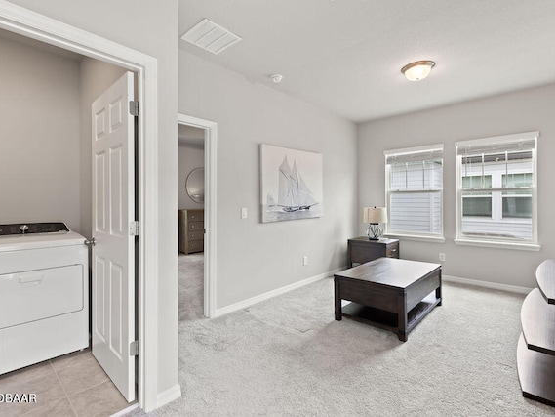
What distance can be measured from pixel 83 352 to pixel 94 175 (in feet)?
4.71

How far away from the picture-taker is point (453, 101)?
4282mm

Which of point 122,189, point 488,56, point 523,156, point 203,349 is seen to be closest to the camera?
point 122,189

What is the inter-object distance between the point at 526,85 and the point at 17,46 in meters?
5.55

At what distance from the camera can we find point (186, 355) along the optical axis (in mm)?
2309

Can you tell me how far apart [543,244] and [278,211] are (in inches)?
133

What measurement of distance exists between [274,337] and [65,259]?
182cm

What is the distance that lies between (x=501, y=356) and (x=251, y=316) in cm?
215

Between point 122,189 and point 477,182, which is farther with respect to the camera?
point 477,182

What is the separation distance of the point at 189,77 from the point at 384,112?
3.25 metres

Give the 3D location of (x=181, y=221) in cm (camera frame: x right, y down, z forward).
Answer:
(-221, 29, 668)

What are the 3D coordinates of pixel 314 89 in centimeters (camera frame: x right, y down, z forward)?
(47, -152, 378)

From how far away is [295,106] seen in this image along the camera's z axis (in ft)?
13.4

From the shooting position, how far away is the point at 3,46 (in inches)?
97.5

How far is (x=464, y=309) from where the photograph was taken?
3.35 metres

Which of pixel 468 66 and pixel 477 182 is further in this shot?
pixel 477 182

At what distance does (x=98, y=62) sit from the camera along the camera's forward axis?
7.82ft

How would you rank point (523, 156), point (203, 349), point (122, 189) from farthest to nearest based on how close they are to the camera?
point (523, 156) → point (203, 349) → point (122, 189)

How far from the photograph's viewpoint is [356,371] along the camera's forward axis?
2136 millimetres

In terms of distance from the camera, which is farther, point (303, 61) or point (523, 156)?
point (523, 156)

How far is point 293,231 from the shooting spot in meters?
4.05

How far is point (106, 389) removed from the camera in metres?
1.88

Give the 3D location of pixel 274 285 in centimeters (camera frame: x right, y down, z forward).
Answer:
(-4, 99, 377)
